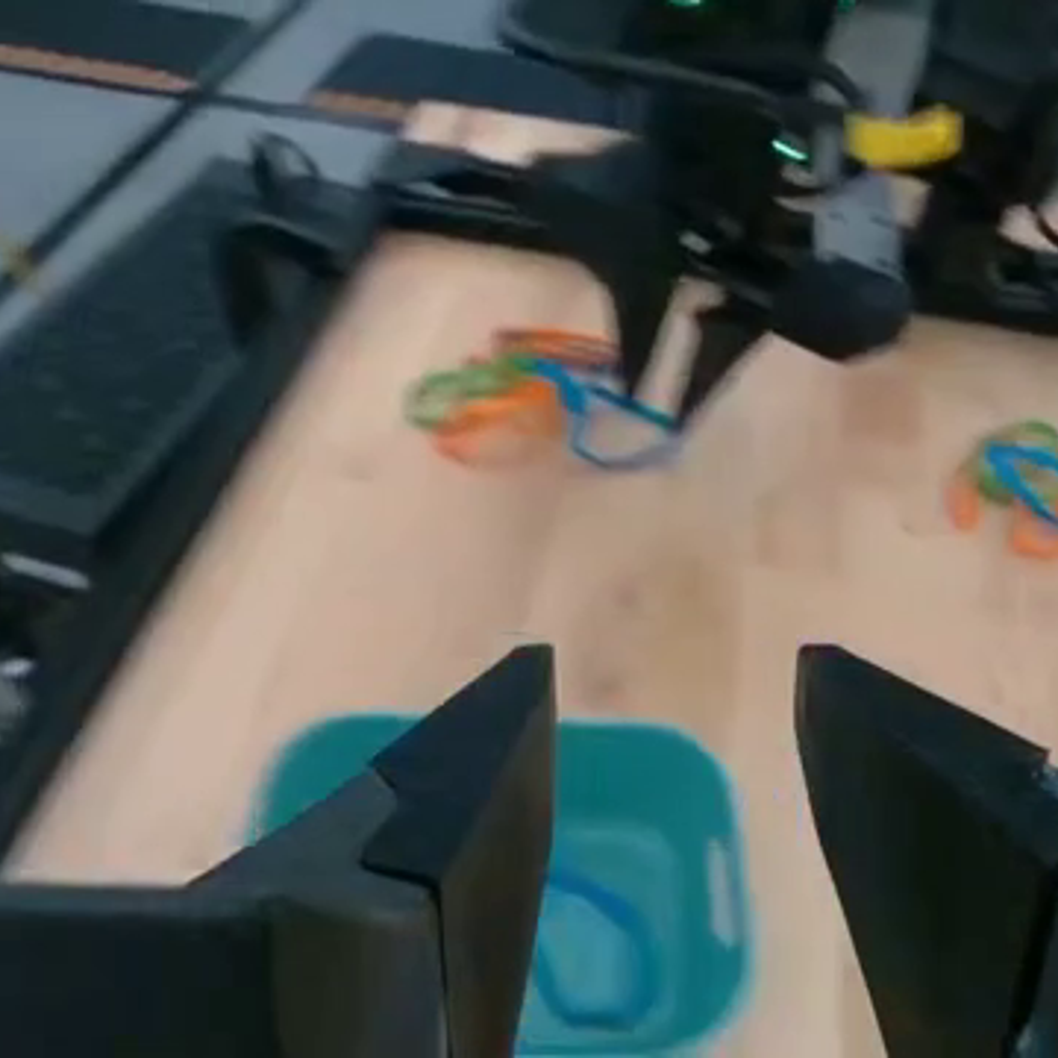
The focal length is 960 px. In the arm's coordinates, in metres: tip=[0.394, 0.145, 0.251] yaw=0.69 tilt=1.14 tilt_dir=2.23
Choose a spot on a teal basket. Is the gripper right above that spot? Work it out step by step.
Teal basket: at (639, 971)
Going straight down, the gripper lands: below the picture
Gap right in the picture ≈ 0.020 m
Gap up in the picture ≈ 0.062 m
Picture right, in the arm's axes = (cos(yaw), sin(yaw)) = (cos(0.69), sin(0.69)) = (0.771, 0.637)
Picture up, in the arm's axes = (-sin(yaw), cos(yaw)) = (-0.637, 0.771)
Move = gap right × picture right + gap up × picture up = 0.020 × (0.771, 0.637) + 0.062 × (-0.637, 0.771) = (-0.024, 0.061) m
Goal = tip + move = (0.394, 0.145) + (-0.024, 0.061) = (0.370, 0.206) m
Length of the move = √((-0.024)² + 0.061²) = 0.066 m
Lined up (within 0.02 m)? 0.066 ≥ 0.02, so no
